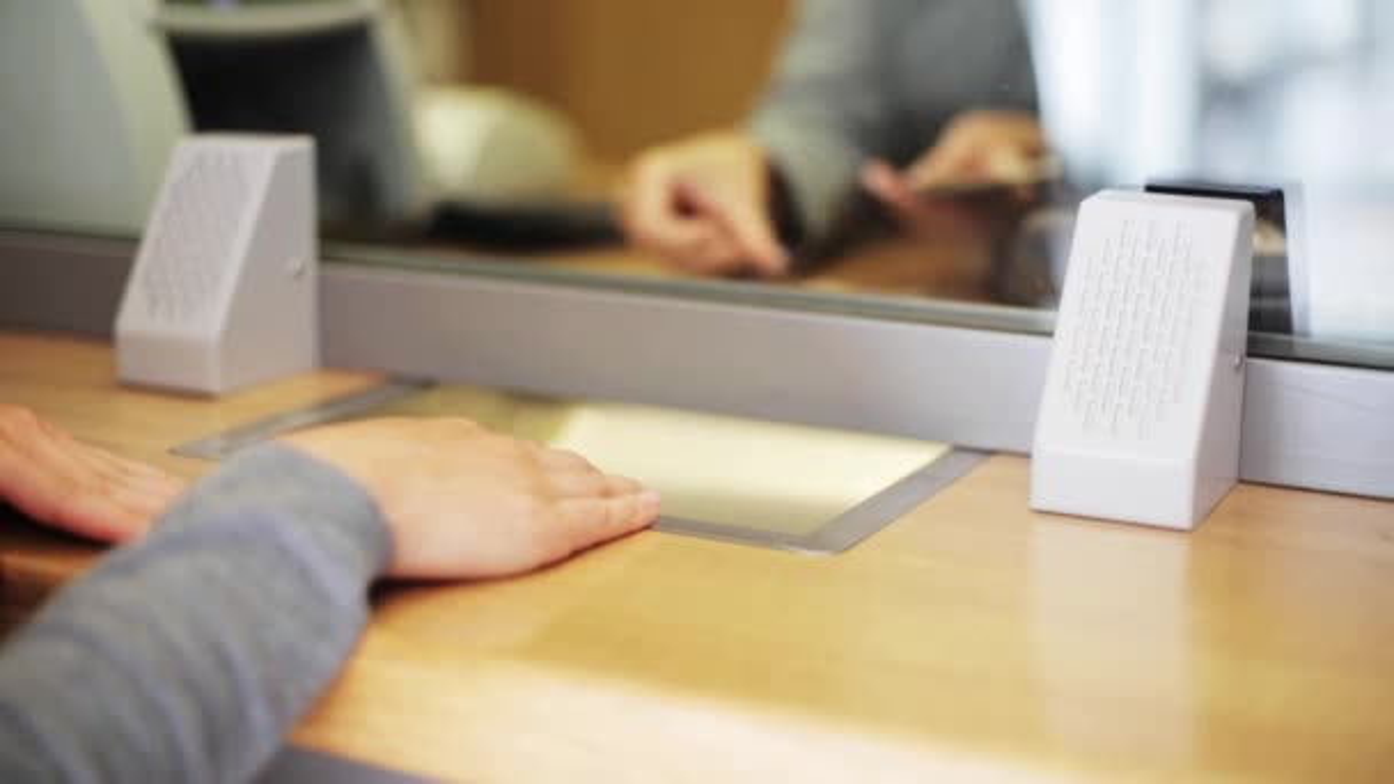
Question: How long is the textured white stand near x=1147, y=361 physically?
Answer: It measures roughly 14 cm.

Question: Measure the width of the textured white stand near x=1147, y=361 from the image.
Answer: Around 9 cm across.

